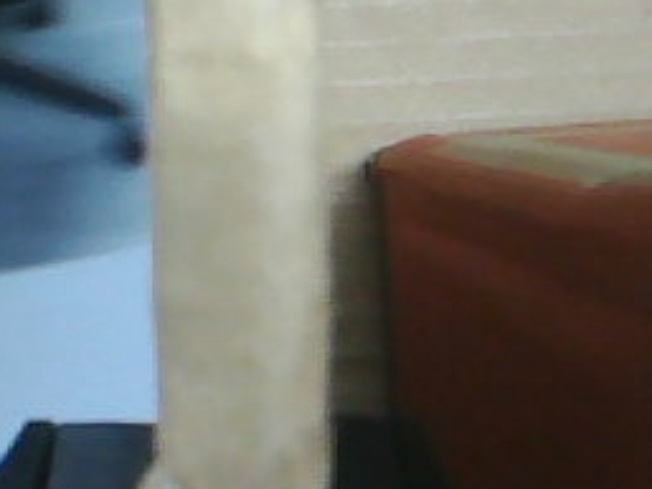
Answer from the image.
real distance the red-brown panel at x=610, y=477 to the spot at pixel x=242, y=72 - 0.094 meters
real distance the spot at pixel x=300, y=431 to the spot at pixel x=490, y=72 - 0.177 meters
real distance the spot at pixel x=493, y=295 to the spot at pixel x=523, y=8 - 0.097 meters
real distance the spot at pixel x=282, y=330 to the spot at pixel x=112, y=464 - 0.026 meters
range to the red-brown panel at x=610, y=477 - 0.158 meters
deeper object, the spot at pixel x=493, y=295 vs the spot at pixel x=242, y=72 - the spot at pixel x=493, y=295
